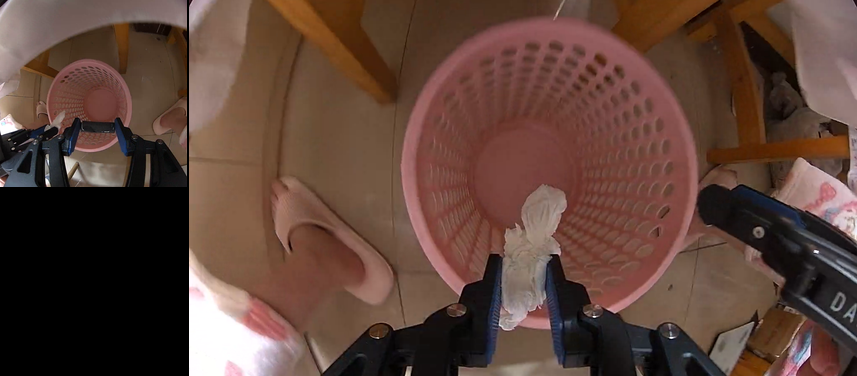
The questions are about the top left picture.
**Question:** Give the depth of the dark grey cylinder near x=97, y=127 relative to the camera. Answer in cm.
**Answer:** around 11.5 centimeters

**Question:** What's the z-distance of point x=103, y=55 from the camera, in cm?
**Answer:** around 43.9 centimeters

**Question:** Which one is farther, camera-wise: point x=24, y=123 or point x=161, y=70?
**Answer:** point x=24, y=123

